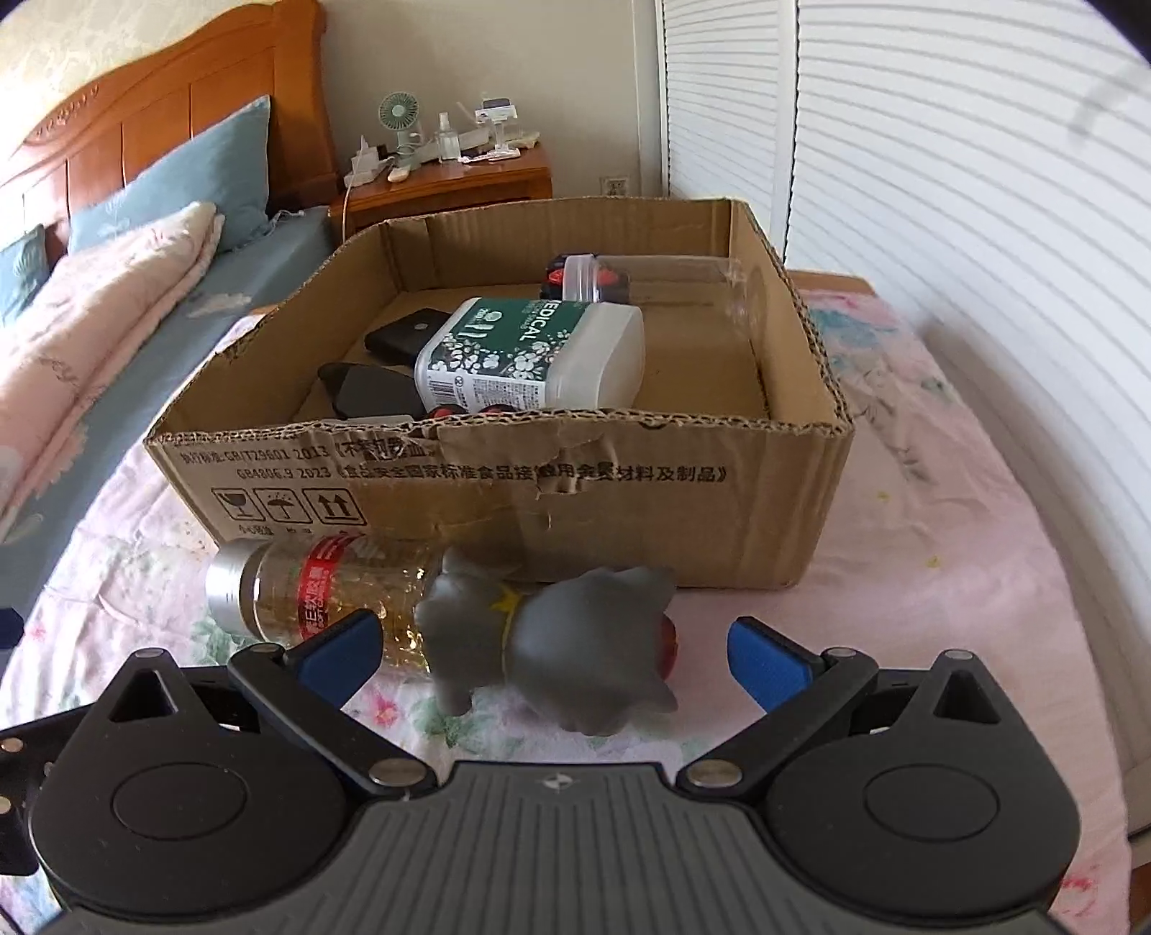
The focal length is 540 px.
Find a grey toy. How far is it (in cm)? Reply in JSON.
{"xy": [581, 647], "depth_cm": 13.3}
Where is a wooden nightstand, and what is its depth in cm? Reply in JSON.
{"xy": [437, 186], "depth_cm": 94.3}
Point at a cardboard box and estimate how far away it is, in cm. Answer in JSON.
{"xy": [721, 495], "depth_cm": 14.7}
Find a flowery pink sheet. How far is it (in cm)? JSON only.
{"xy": [933, 557], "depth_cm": 18.1}
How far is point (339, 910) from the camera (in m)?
0.034
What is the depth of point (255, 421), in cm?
23.5
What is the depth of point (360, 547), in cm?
16.8
